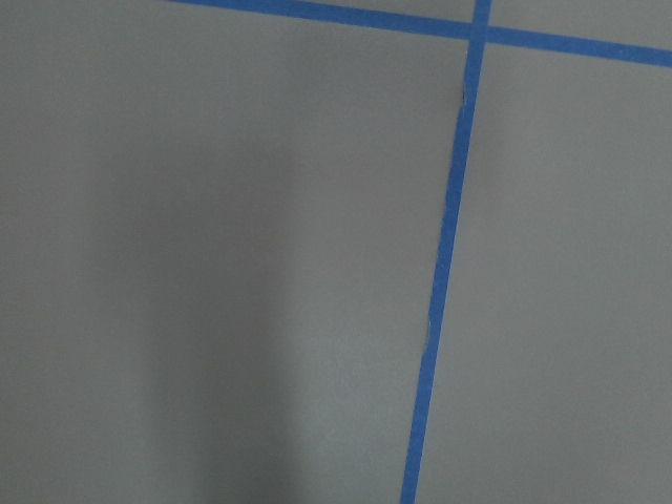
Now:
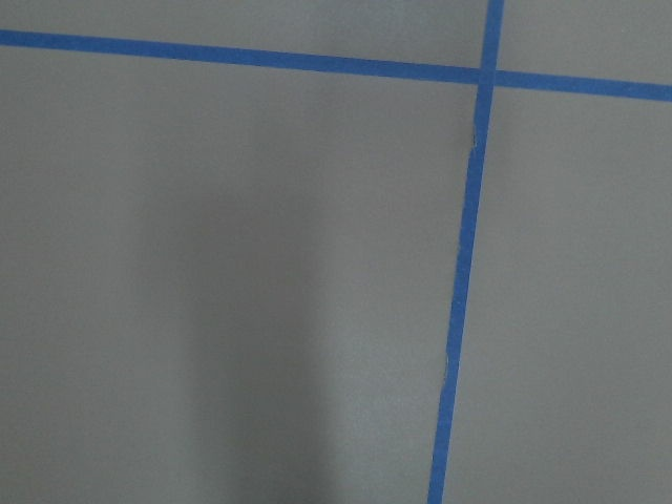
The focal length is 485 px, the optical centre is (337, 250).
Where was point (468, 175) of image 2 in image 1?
[456, 135]
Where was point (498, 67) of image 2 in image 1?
[490, 23]
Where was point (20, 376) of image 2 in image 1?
out of view
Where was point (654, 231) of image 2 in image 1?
[639, 197]
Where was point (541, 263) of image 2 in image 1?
[526, 227]
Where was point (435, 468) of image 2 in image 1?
[414, 434]
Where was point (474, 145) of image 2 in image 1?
[463, 103]
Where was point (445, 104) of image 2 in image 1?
[435, 59]
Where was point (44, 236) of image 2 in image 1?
[6, 187]
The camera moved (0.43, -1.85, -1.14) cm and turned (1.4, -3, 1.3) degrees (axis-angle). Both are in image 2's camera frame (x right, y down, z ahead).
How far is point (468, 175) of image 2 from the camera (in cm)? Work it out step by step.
Same point in image 1: (456, 135)
Lens distortion: small
Without the rotation = (456, 135) rotated by (-1.4, 3, -1.3) degrees = (480, 143)
Parallax in y = 143 - 175 = -32 px
Pixels from centre = 143 - 250 = -107 px
Depth = (focal length * move down - pixels from centre * move ahead) / parallax = (485 * (-1.85) - (-107) * (-1.14)) / (-32) = (-897.25 - 121.98) / (-32) = -1019.23 / (-32) = 31.9 cm
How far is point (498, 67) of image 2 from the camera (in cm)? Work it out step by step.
Same point in image 1: (490, 23)
Lens distortion: small
Without the rotation = (490, 23) rotated by (-1.4, 3, -1.3) degrees = (511, 30)
Parallax in y = 30 - 67 = -37 px
Pixels from centre = 30 - 250 = -220 px
Depth = (focal length * move down - pixels from centre * move ahead) / parallax = (485 * (-1.85) - (-220) * (-1.14)) / (-37) = (-897.25 - 250.8) / (-37) = -1148.05 / (-37) = 31.0 cm
